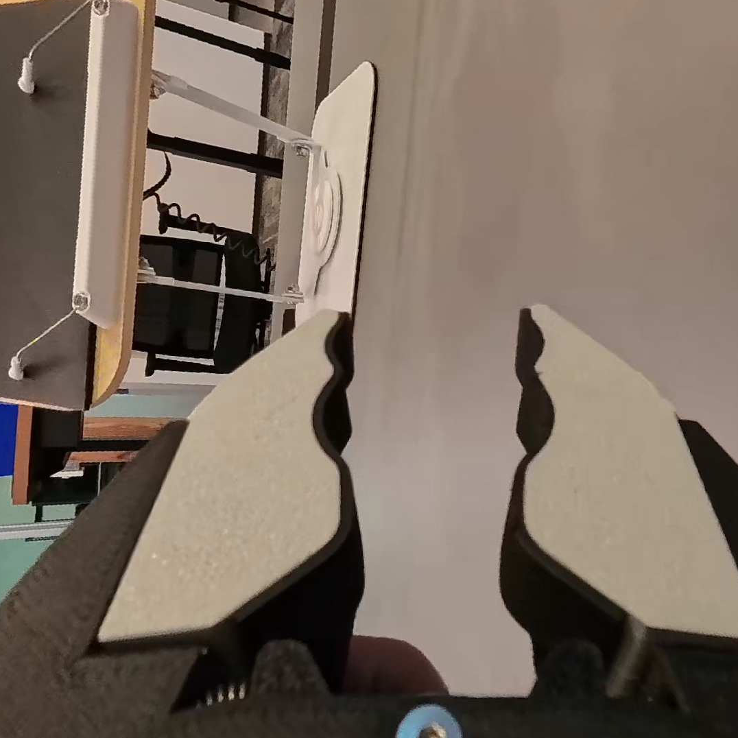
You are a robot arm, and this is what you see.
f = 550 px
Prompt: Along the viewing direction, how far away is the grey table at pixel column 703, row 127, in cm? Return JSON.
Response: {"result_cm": 15.0}

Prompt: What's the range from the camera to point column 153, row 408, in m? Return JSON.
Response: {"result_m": 4.182}

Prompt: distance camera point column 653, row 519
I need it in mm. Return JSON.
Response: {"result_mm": 70}

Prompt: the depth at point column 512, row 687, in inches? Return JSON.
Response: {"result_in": 8.8}

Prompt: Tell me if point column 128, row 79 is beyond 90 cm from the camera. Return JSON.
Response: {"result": false}

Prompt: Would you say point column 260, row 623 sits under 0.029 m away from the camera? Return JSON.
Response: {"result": false}

